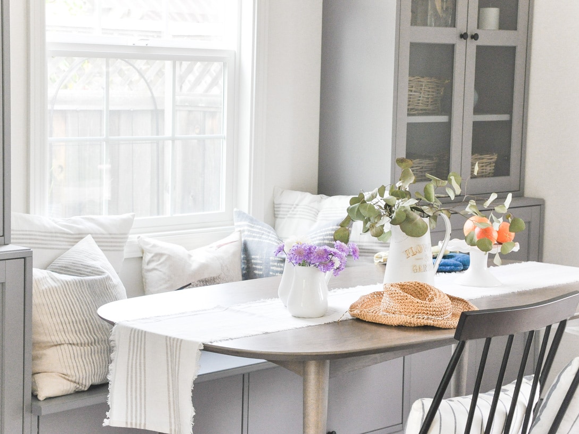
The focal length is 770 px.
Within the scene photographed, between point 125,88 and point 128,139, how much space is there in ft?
0.67

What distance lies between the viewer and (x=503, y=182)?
12.3 ft

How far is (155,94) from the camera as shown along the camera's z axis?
3.13 m

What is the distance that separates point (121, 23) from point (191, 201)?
79 cm

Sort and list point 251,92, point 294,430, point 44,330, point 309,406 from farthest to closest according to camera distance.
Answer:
1. point 251,92
2. point 294,430
3. point 44,330
4. point 309,406

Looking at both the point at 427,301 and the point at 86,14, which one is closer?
the point at 427,301

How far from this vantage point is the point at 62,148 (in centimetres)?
289

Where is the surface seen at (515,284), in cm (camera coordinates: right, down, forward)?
(71, 21, 241)

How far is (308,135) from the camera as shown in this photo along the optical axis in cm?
358

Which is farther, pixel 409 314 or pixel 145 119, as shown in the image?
pixel 145 119

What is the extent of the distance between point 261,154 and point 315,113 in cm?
41

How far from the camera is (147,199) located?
3.14 metres

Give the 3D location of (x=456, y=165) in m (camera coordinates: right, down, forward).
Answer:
(0.77, -0.24, 3.53)

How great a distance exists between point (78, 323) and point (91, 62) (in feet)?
3.63

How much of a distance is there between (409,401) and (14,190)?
1.70 m

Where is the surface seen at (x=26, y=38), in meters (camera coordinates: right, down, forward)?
(-0.92, -0.62, 2.66)

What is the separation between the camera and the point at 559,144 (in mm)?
3644

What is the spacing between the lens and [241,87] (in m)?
3.33

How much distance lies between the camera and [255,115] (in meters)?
3.29

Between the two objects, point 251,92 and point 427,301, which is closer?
point 427,301

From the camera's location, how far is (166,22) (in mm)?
3124

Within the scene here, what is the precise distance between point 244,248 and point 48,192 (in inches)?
32.2

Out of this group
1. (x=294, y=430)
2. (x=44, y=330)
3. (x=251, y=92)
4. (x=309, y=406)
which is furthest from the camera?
(x=251, y=92)
